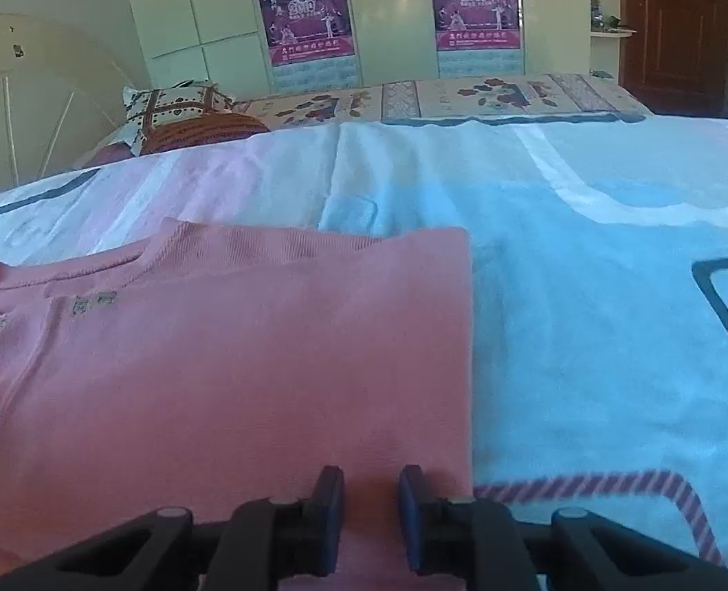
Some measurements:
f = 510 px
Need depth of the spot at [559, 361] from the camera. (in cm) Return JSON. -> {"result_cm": 20.1}
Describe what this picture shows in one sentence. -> A black two-fingered gripper is in front of a folded pink garment lying on a bed with a mostly blue patterned cover, with posters and a wooden door in the background.
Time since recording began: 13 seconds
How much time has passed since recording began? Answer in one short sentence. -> 13 seconds have passed since recording began.
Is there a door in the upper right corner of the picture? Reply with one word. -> Yes
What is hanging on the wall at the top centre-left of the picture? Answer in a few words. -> A purple and pink poster
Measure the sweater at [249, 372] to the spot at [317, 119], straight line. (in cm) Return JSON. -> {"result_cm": 142.7}
